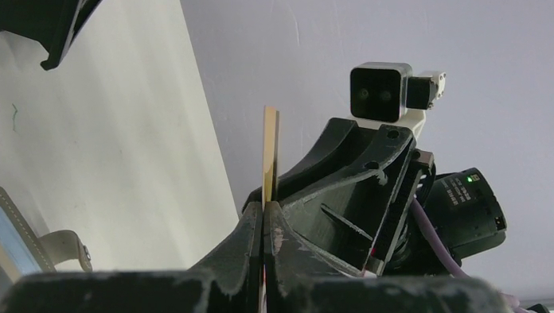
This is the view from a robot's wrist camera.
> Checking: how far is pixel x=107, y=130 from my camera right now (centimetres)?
29.6 centimetres
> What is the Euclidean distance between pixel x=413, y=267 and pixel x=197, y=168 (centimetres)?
30.8 centimetres
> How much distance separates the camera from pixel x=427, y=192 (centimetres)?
27.3 centimetres
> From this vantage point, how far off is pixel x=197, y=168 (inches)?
19.1 inches
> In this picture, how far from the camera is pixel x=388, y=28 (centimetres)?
58.0 centimetres
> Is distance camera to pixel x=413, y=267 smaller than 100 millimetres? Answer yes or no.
no
